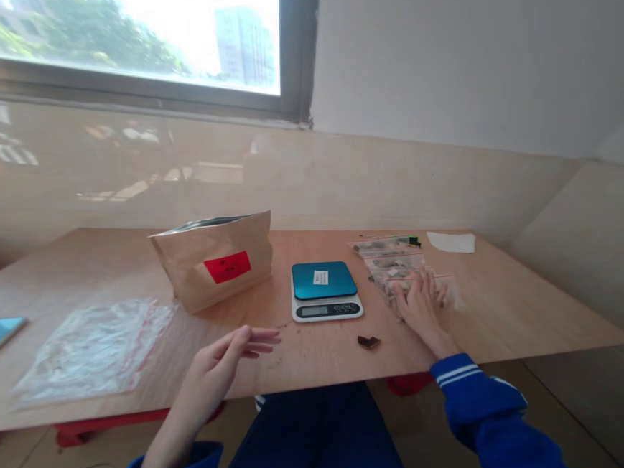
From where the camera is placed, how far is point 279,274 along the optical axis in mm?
542

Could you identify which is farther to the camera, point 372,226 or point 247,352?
point 372,226

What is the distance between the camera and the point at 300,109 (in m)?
0.53

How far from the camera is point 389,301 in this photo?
1.488 ft

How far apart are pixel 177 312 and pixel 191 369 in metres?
0.22

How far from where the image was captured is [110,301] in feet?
1.50

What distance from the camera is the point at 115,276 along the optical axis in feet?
1.73

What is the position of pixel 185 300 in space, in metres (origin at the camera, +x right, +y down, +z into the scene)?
(-0.214, 0.154, 0.429)

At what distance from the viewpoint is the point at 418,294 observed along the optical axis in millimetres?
389

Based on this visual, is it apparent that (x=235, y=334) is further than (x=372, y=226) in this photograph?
No

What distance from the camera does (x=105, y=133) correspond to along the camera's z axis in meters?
2.31

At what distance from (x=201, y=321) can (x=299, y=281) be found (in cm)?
18.9

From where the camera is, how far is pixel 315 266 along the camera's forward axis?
0.54 metres

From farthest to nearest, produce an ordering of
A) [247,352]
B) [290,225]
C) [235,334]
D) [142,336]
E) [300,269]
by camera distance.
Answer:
[290,225] > [300,269] > [142,336] > [247,352] > [235,334]

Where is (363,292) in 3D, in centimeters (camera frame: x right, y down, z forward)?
(11.6, 17.2, 49.3)

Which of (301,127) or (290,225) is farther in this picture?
(290,225)

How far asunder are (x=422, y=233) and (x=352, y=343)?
1.760ft

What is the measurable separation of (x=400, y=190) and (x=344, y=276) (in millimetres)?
387

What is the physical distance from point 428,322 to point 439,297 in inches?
2.80

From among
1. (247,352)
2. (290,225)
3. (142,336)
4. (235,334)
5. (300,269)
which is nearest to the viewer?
(235,334)

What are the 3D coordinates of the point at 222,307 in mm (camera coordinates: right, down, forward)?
(-164, 184, 458)

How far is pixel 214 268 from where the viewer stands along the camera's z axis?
404mm

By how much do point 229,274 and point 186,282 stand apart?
65mm
